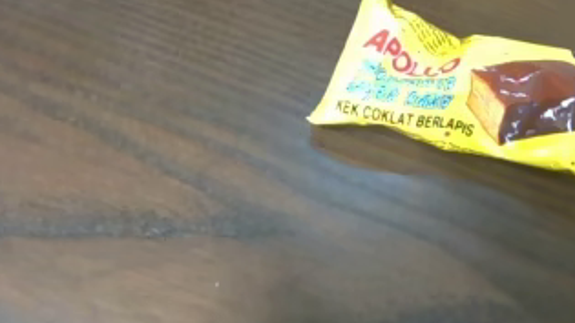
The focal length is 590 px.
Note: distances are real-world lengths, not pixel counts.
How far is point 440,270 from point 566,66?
0.268ft

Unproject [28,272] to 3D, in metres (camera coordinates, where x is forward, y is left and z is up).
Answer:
(0.181, 0.075, -0.032)

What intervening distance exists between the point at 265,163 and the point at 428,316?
0.072 metres

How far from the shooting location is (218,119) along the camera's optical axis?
20.8cm

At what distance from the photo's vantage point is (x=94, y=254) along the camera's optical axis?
185 millimetres

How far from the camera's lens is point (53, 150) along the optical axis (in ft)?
0.655

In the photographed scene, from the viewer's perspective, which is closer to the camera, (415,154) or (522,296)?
(522,296)

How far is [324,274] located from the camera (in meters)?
0.185

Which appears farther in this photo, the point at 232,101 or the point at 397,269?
the point at 232,101

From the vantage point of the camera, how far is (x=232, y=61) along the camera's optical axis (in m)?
0.220

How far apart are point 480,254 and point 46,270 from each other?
0.134m

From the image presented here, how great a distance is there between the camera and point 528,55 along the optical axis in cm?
19.2

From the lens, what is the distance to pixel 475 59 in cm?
19.0

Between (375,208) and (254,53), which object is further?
(254,53)

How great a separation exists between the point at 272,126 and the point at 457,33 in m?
0.086

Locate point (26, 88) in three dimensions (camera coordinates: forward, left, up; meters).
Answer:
(0.210, 0.088, 0.025)

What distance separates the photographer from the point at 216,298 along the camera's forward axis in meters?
0.180

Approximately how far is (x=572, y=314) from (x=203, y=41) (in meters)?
0.159

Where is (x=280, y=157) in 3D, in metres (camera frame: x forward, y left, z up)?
(0.202, 0.002, 0.001)

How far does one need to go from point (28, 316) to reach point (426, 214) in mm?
124

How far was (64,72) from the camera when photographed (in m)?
0.214
